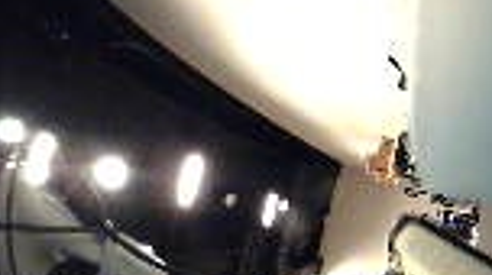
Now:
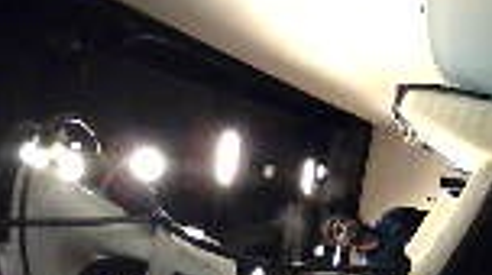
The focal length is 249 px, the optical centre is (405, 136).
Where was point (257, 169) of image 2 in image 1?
[219, 196]
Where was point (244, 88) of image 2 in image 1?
[216, 112]
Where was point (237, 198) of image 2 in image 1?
[196, 222]
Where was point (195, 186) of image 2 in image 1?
[156, 202]
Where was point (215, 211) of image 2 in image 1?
[171, 232]
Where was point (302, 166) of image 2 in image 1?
[265, 199]
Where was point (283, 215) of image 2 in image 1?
[240, 244]
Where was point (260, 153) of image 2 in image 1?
[224, 180]
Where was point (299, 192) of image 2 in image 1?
[259, 224]
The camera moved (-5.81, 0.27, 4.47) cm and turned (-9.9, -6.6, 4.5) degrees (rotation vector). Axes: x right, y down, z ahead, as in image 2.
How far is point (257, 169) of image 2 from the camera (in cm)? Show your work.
Match in image 1: (219, 196)
Lens distortion: too large to triangulate
Estimated depth ≈ 309.1 cm
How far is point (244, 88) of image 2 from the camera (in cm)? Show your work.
Match in image 1: (216, 112)
Lens distortion: too large to triangulate
Estimated depth ≈ 267.0 cm
